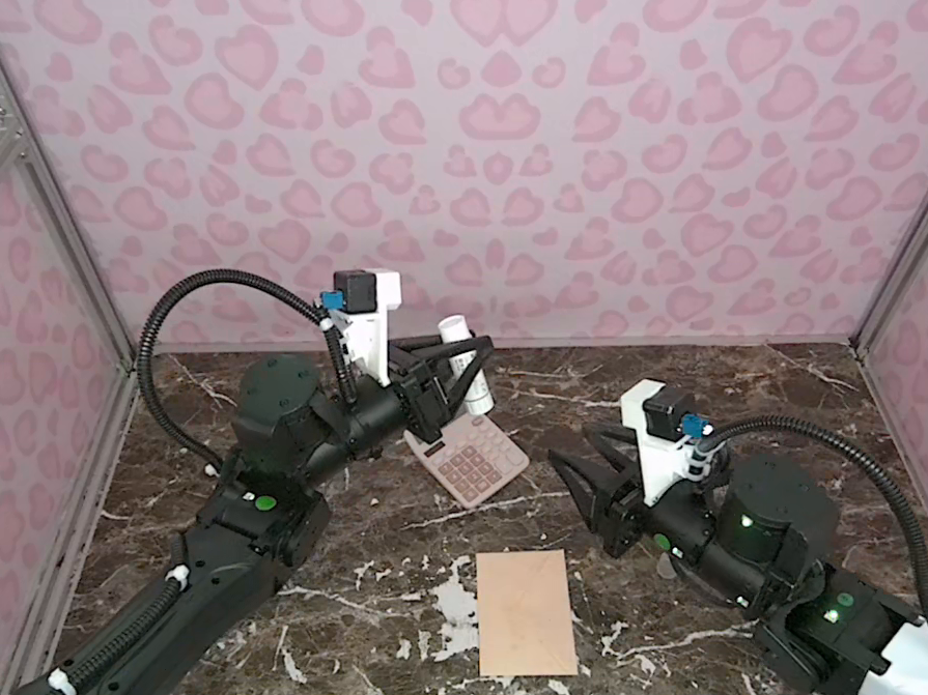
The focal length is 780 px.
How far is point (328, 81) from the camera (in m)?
0.950
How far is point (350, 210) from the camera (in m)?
1.083
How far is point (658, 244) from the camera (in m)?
1.130
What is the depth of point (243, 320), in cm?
122.3
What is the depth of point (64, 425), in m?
1.118
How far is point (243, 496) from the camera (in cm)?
59.2
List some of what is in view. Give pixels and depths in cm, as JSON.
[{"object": "peach envelope", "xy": [527, 627], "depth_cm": 92.9}]
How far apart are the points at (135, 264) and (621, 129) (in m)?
0.721
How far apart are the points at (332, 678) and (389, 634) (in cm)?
8.2
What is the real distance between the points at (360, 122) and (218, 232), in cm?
27.4
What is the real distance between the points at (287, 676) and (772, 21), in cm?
94.4
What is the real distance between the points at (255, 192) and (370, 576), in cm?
54.2
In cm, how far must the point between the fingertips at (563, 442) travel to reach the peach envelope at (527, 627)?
33.3
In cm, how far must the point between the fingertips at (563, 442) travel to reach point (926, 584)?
30.0
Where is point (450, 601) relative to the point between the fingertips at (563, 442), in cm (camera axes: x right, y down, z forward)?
-10.2, 20.7, 26.9
